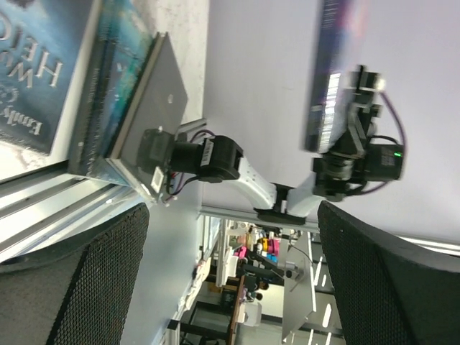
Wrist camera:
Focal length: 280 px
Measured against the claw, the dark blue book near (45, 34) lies left.
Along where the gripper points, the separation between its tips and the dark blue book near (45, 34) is 15 cm.
